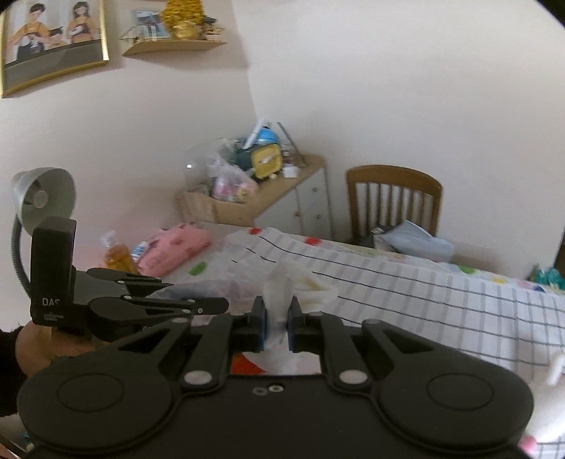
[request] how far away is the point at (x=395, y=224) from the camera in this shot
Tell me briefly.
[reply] Estimated at 1.10m.
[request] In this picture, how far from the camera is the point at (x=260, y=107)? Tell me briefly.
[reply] 1.25m.
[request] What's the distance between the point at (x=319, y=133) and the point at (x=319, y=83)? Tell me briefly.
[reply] Roughly 0.25m in a straight line.
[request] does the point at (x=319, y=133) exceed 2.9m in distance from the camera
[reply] nope
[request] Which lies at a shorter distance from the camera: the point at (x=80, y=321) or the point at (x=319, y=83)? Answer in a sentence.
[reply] The point at (x=80, y=321) is closest.
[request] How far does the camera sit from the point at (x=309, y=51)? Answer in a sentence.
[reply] It's roughly 0.97m from the lens.
